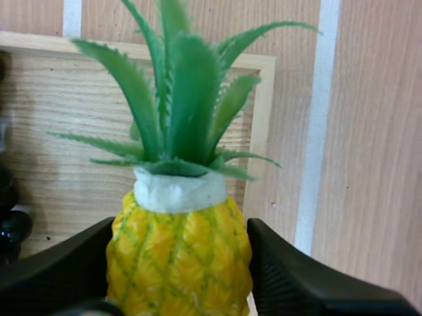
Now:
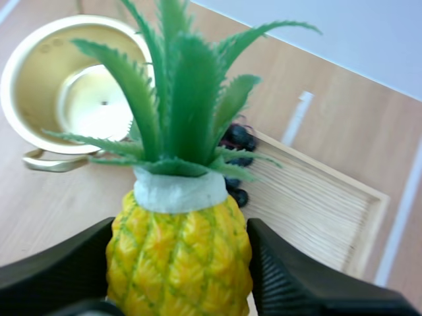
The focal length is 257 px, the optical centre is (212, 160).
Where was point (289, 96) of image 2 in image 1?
out of view
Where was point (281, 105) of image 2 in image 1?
out of view
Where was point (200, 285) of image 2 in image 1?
moved
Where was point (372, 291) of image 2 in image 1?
on the gripper
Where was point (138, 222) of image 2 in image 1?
moved
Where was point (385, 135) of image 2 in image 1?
out of view
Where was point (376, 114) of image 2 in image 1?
out of view
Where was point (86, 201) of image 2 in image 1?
out of view
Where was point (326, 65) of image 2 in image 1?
out of view
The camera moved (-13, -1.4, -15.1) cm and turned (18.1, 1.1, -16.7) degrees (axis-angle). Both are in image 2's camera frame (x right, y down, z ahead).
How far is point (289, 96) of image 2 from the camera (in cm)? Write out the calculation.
Match in image 1: out of view, so can't triangulate
Estimated depth: about 34.6 cm
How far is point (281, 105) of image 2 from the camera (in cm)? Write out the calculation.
Match in image 1: out of view, so can't triangulate
Estimated depth: about 34.3 cm
